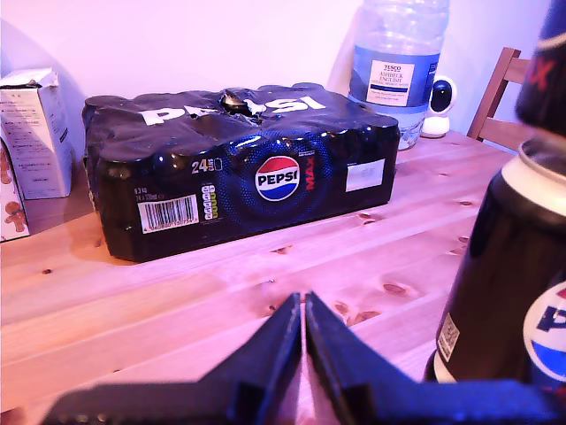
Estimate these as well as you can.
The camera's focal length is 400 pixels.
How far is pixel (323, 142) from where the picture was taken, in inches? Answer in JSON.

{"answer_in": 19.3}

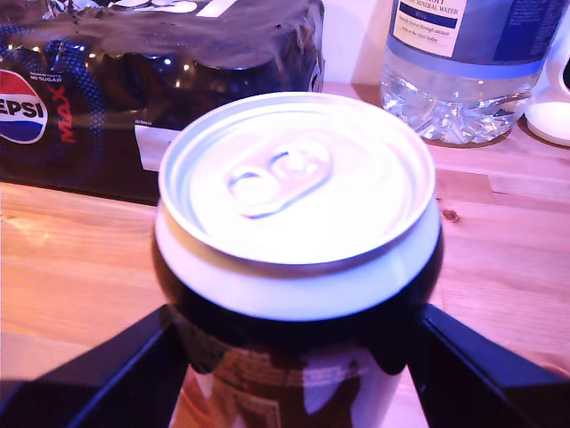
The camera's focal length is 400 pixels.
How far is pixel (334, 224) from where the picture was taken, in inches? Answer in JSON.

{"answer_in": 3.1}

